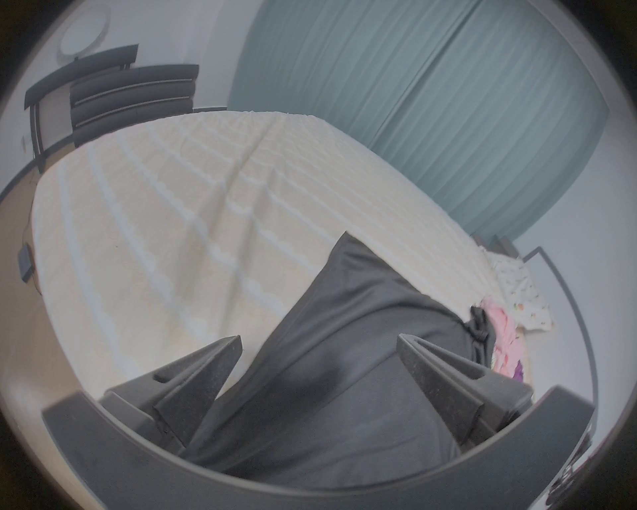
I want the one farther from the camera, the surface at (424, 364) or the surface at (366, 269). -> My answer is the surface at (366, 269).
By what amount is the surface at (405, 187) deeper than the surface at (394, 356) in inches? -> It's 23.9in deeper.
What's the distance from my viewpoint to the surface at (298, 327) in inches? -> It's about 7.1in away.
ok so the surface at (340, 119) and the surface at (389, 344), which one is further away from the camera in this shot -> The surface at (340, 119), it's more distant.
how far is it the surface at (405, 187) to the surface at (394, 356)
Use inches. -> roughly 34.0in
